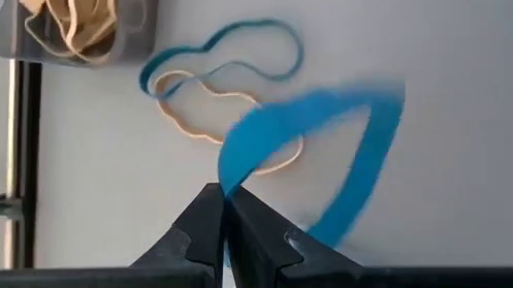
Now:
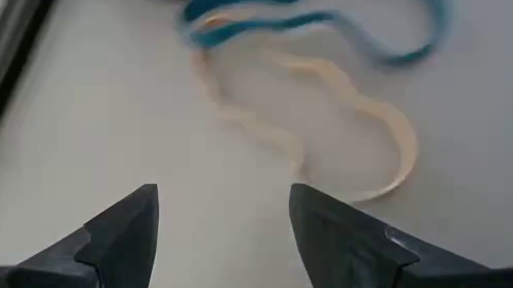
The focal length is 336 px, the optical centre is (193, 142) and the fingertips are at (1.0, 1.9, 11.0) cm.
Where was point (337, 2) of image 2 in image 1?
[235, 49]
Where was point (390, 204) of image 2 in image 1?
[293, 170]
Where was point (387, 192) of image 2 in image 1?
[289, 163]
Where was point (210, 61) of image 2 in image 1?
[169, 106]
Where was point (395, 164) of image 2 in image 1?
[291, 145]
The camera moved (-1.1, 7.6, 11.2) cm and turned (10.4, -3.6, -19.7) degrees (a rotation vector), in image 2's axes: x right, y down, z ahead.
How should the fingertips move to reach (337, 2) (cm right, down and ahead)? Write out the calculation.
Same point in image 1: (235, 49)
Lens distortion: small
Corrected for the turn = (235, 49) rotated by (-10.4, 3.6, 19.7) degrees = (273, 133)
Disparity in y = 133 − 2 = 131 px
Pixels from centre = 133 − 142 = -9 px
Depth = (focal length × move down − pixels from centre × move ahead) ÷ disparity = (336 × 7.6 − (-9) × 11.2) ÷ 131 = (2553.6 − (-100.8)) ÷ 131 = 2654.4 ÷ 131 = 20.3 cm
Right of the camera ≈ 8.8 cm
Down from the camera ≈ -8.5 cm
Offset = (right, down, depth) − fingertips = (8.8, -8.5, 20.3) − (1.0, 1.9, 11.0) = (7.8, -10.4, 9.3) cm
If I closed now, would that point be between the fingertips? no
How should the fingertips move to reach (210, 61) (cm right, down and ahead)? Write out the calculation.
Same point in image 1: (169, 106)
Lens distortion: small
Corrected for the turn = (169, 106) rotated by (-10.4, 3.6, 19.7) degrees = (193, 164)
Disparity in y = 164 − 61 = 103 px
Pixels from centre = 164 − 142 = 22 px
Depth = (focal length × move down − pixels from centre × move ahead) ÷ disparity = (336 × 7.6 − 22 × 11.2) ÷ 103 = (2553.6 − 246.4) ÷ 103 = 2307.2 ÷ 103 = 22.4 cm
Right of the camera = (x − centre x) × depth ÷ focal length = (210 − 193) × 22.4 ÷ 336 = 1.1 cm
Down from the camera = (y − centre y) × depth ÷ focal length = (61 − 142) × 22.4 ÷ 336 = -5.4 cm
Offset = (right, down, depth) − fingertips = (1.1, -5.4, 22.4) − (1.0, 1.9, 11.0) = (0.1, -7.3, 11.4) cm
If I closed now, would that point be between the fingertips? no
